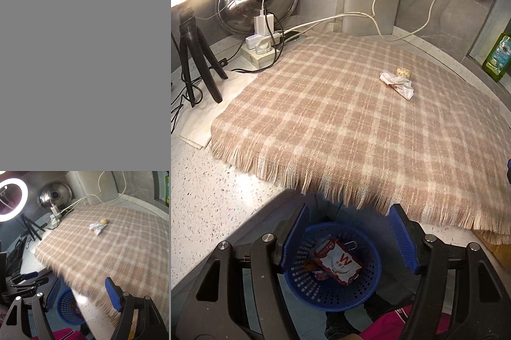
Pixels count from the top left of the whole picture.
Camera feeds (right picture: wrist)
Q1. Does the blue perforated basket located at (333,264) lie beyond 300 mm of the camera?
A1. yes

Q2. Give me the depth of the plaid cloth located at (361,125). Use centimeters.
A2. ~20.6 cm

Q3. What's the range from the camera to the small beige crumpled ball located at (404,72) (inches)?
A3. ~10.3 in

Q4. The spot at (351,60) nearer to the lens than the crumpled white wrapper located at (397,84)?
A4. no

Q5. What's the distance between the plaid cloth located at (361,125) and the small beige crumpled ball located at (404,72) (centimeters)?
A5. ~17.9 cm

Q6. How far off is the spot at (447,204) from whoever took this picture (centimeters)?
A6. ~15.3 cm

